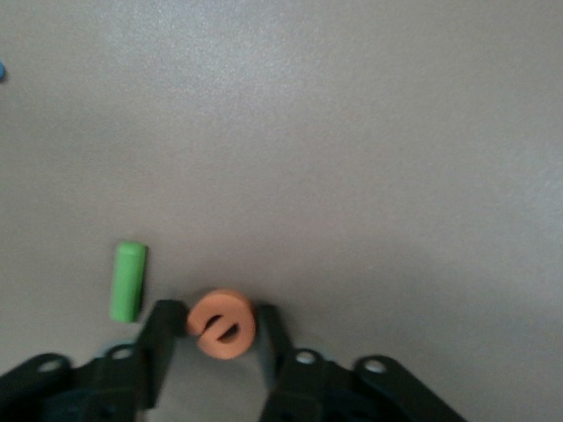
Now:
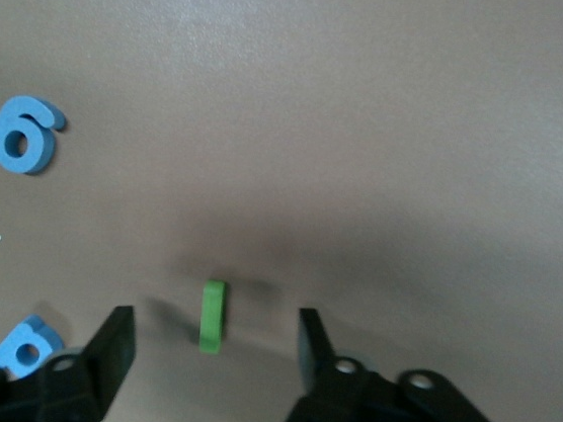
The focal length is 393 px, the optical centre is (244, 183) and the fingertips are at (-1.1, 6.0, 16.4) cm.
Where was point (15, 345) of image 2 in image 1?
out of view
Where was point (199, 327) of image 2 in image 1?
[110, 290]
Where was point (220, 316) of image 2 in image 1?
[137, 282]
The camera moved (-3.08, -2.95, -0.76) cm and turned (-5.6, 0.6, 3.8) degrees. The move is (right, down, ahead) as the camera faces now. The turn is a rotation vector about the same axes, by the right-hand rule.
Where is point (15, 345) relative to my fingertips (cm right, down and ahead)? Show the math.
Same point in image 1: out of view, so can't triangulate
Depth by eye ~ 17.4 cm
Right of the camera ~ -10.3 cm
Down from the camera ~ 7.3 cm
Offset = (right, down, depth) - fingertips = (-10.3, 7.3, 17.4) - (-1.1, 6.0, 16.4) = (-9.2, 1.3, 1.0) cm
Would the fingertips close on that exact spot? no
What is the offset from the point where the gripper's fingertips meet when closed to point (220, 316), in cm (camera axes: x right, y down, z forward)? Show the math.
Same point in image 1: (137, 282)
Lens distortion: small
Without the rotation = (137, 282) rotated by (5.6, -0.6, -3.8) degrees = (140, 249)
Parallax in x = 140 - 220 = -80 px
Pixels from centre = 140 - 244 = -104 px
Depth = (focal length * move right - pixels from centre * move ahead) / parallax = (393 * (-3.08) - (-104) * (-0.76)) / (-80) = (-1210.44 - 79.04) / (-80) = -1289.48 / (-80) = 16.1 cm
Right of the camera = (x - centre x) * depth / focal length = (220 - 244) * 16.1 / 393 = -1.0 cm
Down from the camera = (y - centre y) * depth / focal length = (316 - 183) * 16.1 / 393 = 5.4 cm
Offset = (right, down, depth) - fingertips = (-1.0, 5.4, 16.1) - (-1.1, 6.0, 16.4) = (0.1, -0.6, -0.3) cm
Would the fingertips close on that exact spot? yes
